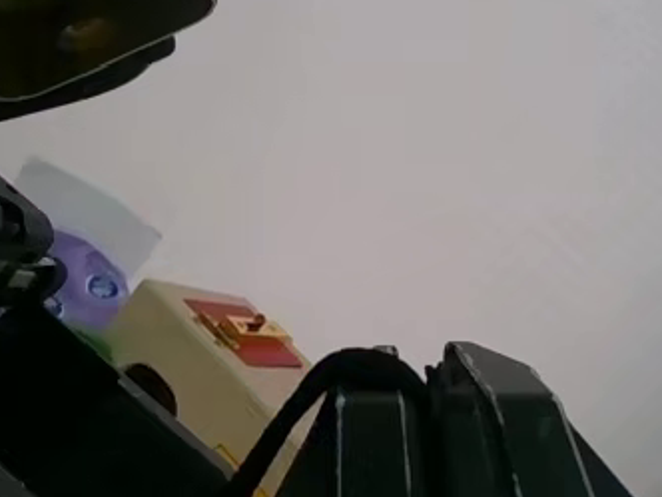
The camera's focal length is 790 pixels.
[request] If you measured from the camera, how much farther would the spot at pixel (629, 126) be than the spot at pixel (331, 450)?
A) 39 in B) 23 in
[reply] B
[request] Let me check the distance from the spot at pixel (194, 476) to the spot at pixel (44, 48).
A) 3 in B) 2 in
[reply] A
[request] What's the distance between the spot at pixel (331, 450) and the spot at pixel (567, 294)?
A) 11 in B) 25 in
[reply] B
[request] Between the spot at pixel (407, 382) and the spot at pixel (629, 126), what's the distance?
A) 40 in B) 25 in
[reply] B
